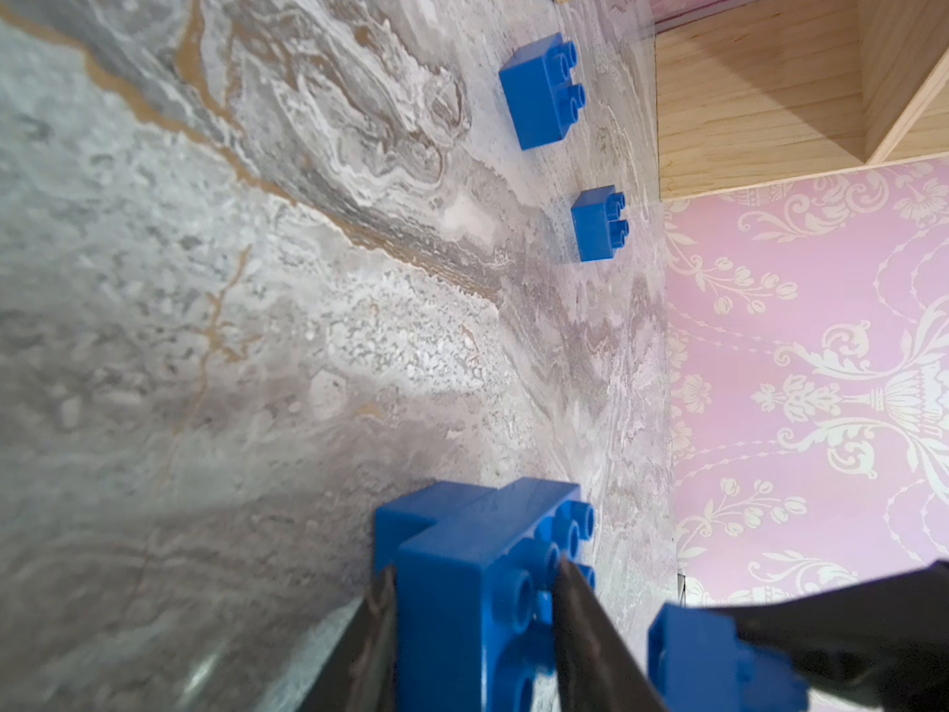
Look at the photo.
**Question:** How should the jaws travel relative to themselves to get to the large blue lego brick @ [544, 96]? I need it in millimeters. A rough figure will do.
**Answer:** right: 26, up: 86, forward: 138

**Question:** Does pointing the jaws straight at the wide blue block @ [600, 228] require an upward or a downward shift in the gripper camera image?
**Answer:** up

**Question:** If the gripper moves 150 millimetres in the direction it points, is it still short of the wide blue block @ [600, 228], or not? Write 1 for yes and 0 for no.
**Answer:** 1

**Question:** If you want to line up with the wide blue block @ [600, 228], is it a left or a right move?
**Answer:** right

